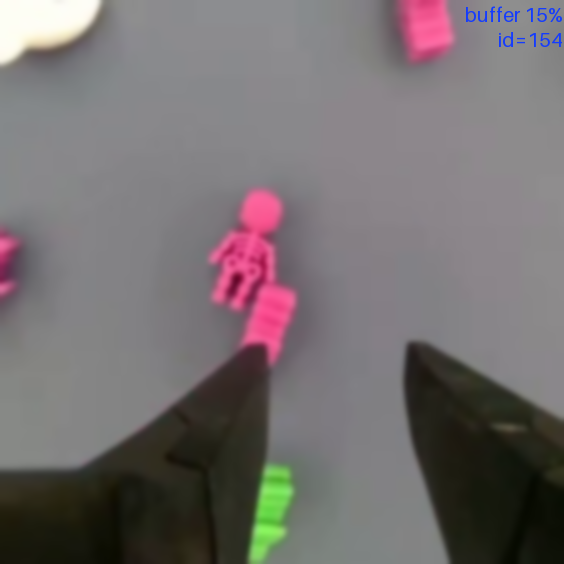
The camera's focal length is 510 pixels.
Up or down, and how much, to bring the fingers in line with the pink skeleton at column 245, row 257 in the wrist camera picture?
up 0.4 inches
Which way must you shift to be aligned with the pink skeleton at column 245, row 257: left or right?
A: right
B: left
B
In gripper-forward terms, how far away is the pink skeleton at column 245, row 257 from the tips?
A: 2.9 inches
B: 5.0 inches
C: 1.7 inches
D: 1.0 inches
C
